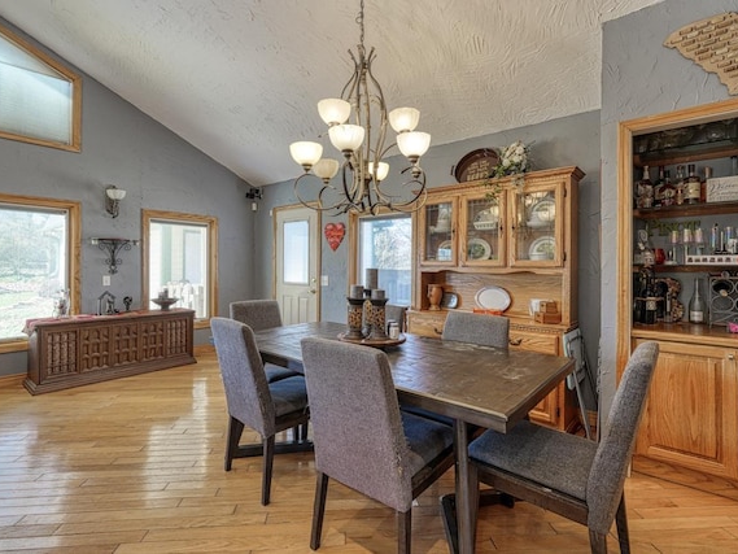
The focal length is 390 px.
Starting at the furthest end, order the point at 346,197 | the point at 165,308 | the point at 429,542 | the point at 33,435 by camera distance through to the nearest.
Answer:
the point at 165,308, the point at 33,435, the point at 346,197, the point at 429,542

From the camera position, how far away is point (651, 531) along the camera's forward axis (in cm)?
185

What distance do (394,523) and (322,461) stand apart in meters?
0.57

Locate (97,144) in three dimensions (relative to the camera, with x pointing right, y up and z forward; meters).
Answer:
(-3.08, 1.50, 4.47)

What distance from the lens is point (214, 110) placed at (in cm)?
436

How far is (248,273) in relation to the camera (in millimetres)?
5956

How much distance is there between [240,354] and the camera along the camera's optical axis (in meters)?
2.04

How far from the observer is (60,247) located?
4295 mm

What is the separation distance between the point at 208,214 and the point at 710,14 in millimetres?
5269

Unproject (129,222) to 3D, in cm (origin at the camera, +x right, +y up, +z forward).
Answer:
(-288, 65, 472)

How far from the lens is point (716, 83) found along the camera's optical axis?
2077 millimetres

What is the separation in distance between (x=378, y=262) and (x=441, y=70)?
213 centimetres

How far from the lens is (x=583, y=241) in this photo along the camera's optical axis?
3083mm

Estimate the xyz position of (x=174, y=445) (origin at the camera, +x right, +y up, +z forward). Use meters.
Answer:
(-1.33, -1.15, 2.69)

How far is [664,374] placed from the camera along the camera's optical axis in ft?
7.34

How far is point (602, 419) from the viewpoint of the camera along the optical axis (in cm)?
246

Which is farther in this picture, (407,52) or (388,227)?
(388,227)

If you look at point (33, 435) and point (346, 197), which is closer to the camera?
point (346, 197)

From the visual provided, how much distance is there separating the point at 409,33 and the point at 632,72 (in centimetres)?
144

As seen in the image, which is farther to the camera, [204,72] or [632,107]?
[204,72]

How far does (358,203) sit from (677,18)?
204cm

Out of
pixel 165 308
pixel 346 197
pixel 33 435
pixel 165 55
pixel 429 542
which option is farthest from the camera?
pixel 165 308

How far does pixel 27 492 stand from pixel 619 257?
360 cm
